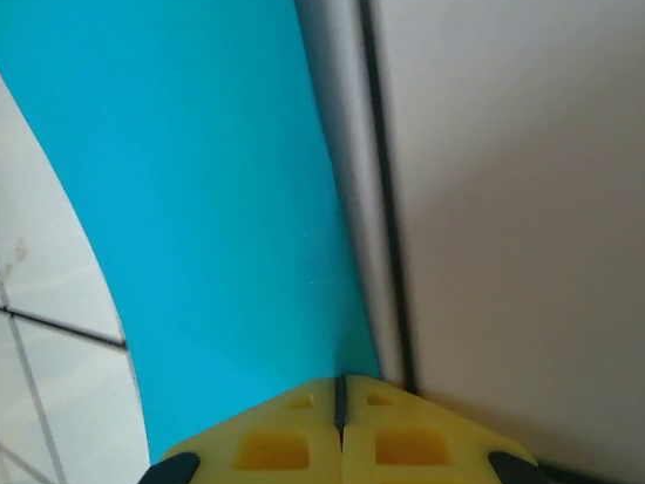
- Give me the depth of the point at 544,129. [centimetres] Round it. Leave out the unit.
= 6
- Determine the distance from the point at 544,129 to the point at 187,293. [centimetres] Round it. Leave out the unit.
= 9
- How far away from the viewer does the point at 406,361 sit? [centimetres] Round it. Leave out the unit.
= 9
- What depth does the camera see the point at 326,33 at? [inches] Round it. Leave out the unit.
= 3
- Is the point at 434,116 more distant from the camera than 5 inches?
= No
